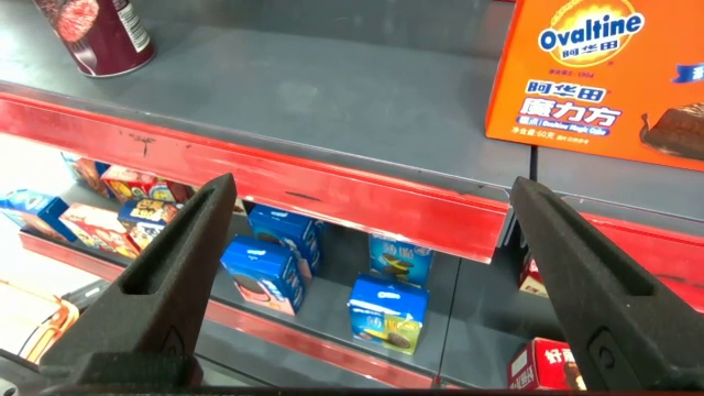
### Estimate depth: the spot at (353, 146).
239 millimetres

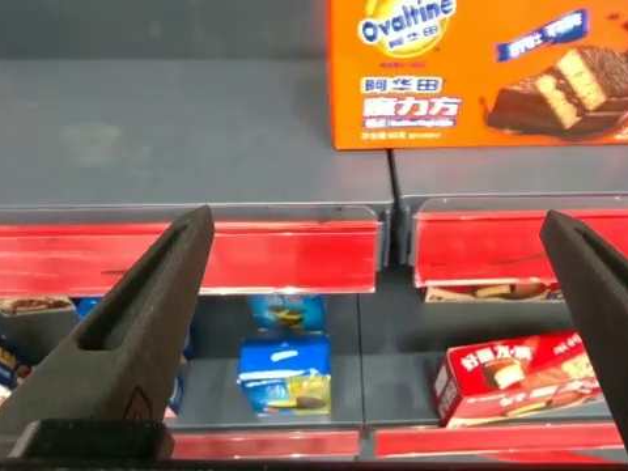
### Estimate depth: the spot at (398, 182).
224 millimetres

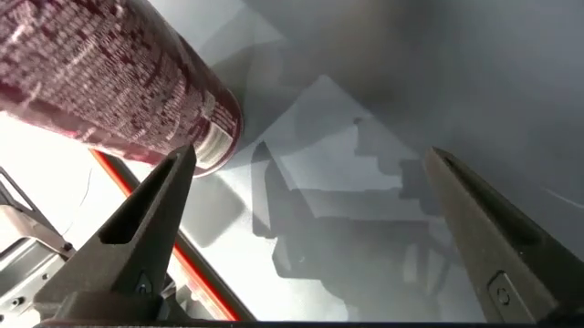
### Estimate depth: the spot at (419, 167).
193 millimetres

